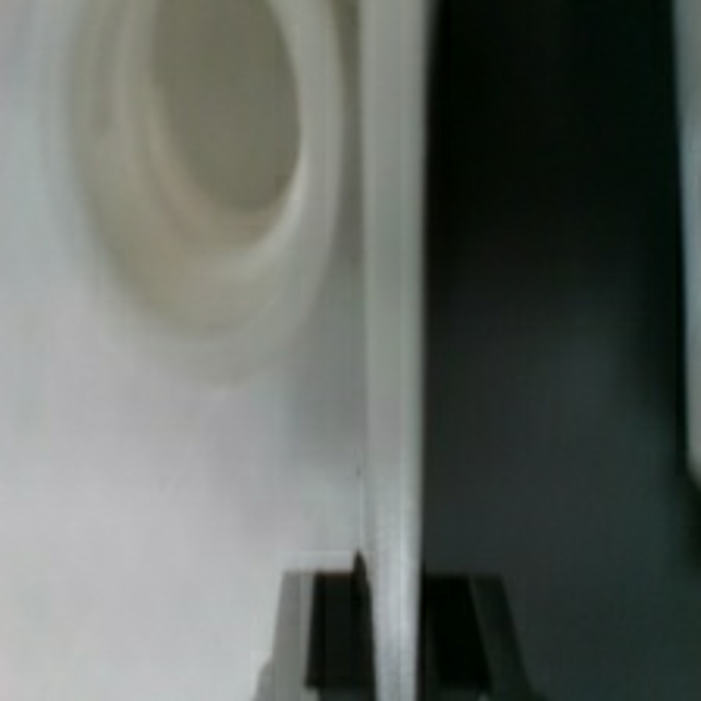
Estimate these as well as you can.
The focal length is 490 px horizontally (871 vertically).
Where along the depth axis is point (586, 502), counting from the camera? Roughly 114mm.
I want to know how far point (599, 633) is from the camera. Roughly 122mm.
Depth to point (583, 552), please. Roughly 117mm.
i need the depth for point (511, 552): Roughly 116mm.
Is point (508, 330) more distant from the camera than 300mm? No.
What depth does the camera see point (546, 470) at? Roughly 112mm.
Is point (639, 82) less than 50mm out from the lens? No.
